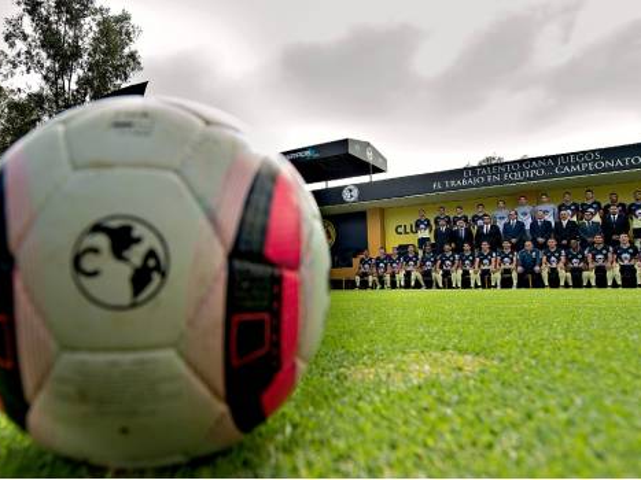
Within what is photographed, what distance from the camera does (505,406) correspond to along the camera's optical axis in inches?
54.8

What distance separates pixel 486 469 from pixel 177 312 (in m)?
0.82

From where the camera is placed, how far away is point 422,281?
13.5 meters

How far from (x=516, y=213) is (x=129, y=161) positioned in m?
14.2

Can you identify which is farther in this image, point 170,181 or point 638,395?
point 638,395

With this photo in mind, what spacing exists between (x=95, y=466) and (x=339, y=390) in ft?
2.84

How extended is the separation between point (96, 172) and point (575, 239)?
13.1 metres

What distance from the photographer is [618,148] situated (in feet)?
37.7

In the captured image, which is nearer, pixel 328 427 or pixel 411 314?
pixel 328 427

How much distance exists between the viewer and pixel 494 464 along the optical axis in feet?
3.37

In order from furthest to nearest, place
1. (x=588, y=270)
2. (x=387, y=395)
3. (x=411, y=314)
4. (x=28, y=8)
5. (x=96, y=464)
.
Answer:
(x=28, y=8), (x=588, y=270), (x=411, y=314), (x=387, y=395), (x=96, y=464)

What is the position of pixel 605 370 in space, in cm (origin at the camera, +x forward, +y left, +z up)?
(171, -120, -55)

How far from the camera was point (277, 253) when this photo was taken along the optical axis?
3.83ft

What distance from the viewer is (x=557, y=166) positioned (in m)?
12.5

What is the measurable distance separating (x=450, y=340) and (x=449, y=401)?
1236mm

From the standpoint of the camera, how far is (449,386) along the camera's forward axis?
1.68m

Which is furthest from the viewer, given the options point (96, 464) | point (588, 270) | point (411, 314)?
point (588, 270)

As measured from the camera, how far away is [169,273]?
1017mm

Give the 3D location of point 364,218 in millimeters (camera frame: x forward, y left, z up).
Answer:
(18060, -1877, 889)

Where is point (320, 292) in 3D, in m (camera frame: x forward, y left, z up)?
(1.34, 0.00, -0.16)

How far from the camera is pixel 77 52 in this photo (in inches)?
780

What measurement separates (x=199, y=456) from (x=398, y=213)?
1645 cm

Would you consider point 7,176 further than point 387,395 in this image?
No
